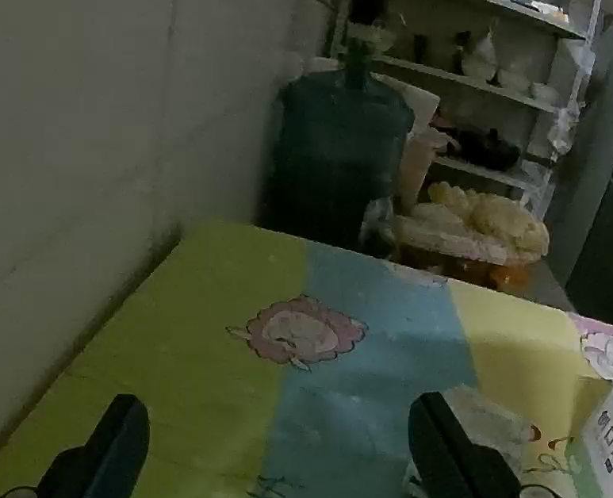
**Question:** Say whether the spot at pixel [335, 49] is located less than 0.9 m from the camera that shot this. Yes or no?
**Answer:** No

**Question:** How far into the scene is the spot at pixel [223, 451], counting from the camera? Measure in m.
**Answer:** 0.221

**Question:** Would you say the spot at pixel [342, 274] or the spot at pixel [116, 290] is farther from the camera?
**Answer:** spot at pixel [342, 274]

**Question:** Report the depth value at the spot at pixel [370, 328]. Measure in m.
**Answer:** 0.341

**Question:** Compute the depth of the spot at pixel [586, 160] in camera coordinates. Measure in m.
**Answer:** 1.877

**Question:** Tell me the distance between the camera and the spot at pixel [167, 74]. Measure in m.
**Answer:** 0.330

